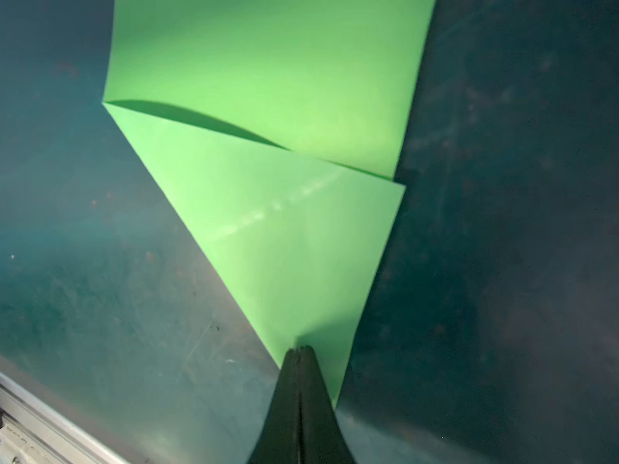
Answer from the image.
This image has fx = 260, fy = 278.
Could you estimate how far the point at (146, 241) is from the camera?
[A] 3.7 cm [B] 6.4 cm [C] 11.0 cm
[C]

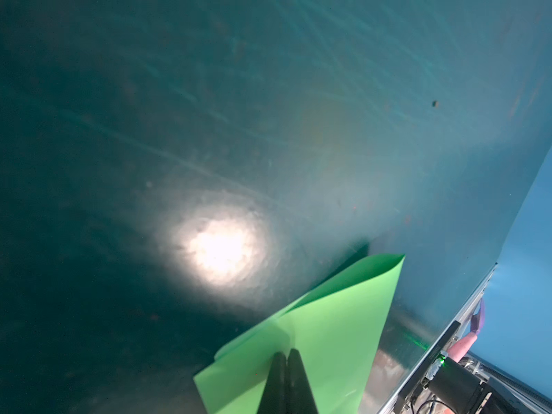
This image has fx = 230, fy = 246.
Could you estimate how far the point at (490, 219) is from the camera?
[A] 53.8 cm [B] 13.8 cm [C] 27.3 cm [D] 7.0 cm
[C]

